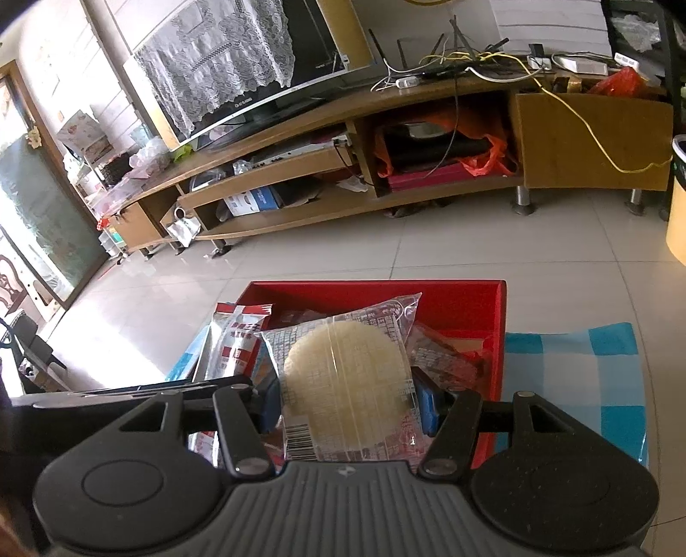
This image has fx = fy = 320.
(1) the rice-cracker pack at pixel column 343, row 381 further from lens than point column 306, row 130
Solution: No.
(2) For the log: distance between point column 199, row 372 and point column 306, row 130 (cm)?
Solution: Best guess: 70.3 cm.
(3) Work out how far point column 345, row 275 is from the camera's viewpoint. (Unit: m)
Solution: Close to 0.872 m.
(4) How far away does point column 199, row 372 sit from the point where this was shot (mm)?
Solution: 216 mm or so.
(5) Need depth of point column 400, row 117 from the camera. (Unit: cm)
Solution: 72.6 cm, roughly.
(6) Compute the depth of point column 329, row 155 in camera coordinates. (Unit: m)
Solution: Point column 329, row 155 sits about 0.738 m away.
